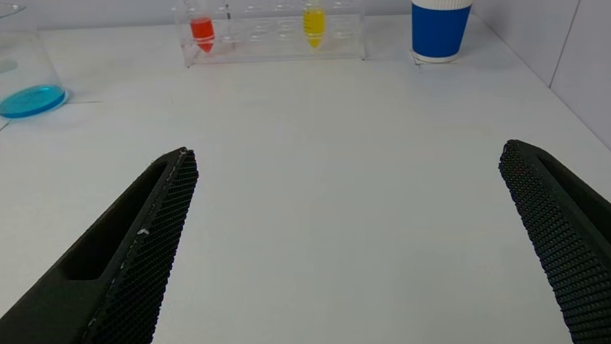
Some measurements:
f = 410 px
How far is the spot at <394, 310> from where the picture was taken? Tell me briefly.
The depth is 23.7 cm.
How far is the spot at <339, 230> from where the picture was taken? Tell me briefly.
The depth is 29.1 cm.
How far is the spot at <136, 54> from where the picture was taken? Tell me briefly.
The depth is 57.7 cm.
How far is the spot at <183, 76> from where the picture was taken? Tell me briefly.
The depth is 51.2 cm.
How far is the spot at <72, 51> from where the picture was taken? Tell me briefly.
The depth is 60.6 cm.
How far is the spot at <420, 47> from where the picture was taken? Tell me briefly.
The depth is 49.9 cm.
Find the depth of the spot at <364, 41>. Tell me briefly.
Looks like 57.1 cm.
